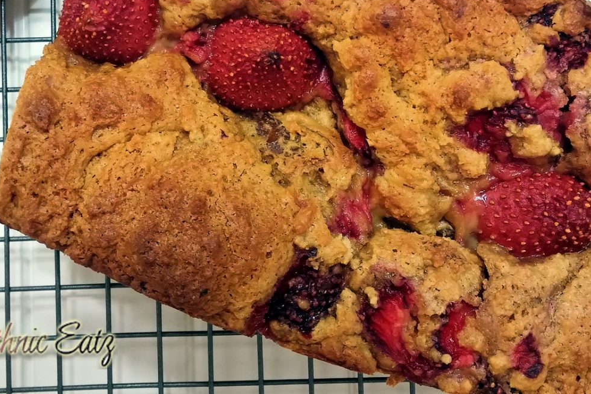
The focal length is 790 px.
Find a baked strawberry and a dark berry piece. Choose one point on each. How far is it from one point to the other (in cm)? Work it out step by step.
Baked strawberry: pixel (253, 64), depth ≈ 24.1 cm
Dark berry piece: pixel (306, 295), depth ≈ 24.3 cm
Difference across the image ≈ 7.3 cm
Depth difference = 24.3 - 24.1 = 0.2 cm
Distance = sqrt(difference across the image^2 + depth difference^2) = sqrt(7.3^2 + 0.2^2) = 7.3 cm
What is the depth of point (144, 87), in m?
0.241
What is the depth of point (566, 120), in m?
0.241
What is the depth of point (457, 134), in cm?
24.3
